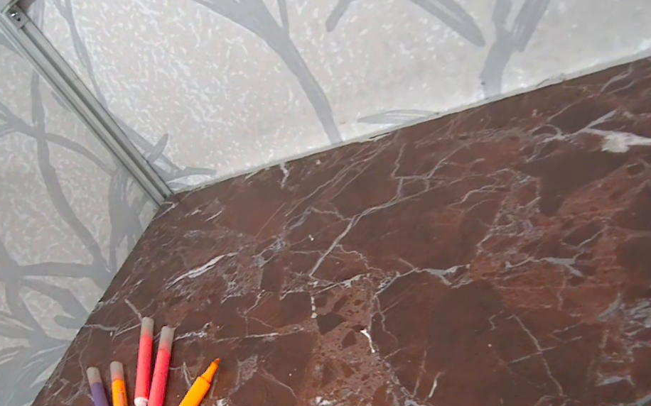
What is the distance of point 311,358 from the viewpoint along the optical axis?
1.382 feet

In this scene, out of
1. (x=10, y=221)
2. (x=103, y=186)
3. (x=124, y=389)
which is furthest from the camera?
(x=103, y=186)

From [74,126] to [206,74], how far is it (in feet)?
0.909

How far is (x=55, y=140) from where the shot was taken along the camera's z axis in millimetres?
760

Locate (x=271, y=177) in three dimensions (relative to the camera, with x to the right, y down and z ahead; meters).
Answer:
(-0.083, -0.031, 0.704)

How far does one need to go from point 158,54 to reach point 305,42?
9.15 inches

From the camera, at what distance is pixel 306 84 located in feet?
2.205

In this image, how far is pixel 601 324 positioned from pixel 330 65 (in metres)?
0.423

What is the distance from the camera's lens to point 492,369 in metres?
0.343

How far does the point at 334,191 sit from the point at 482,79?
195 mm

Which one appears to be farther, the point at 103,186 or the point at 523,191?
the point at 103,186

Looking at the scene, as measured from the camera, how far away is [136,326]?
603mm

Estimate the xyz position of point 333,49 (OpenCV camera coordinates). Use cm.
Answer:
(0.3, -17.0, 62.6)

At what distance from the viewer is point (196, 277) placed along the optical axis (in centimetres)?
61.4

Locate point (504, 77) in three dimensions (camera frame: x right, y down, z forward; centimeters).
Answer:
(18.5, -12.1, 58.8)

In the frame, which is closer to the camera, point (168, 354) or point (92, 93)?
point (168, 354)

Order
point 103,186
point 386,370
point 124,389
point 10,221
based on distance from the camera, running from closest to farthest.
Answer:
point 386,370, point 124,389, point 10,221, point 103,186

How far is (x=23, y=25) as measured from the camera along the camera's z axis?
72.6 centimetres

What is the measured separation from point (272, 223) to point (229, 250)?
0.225 feet

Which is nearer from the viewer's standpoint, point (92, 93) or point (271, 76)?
point (271, 76)

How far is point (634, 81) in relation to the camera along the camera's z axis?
19.00 inches

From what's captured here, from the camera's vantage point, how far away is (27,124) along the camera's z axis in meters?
0.726

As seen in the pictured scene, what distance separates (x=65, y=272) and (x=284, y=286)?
0.450 meters
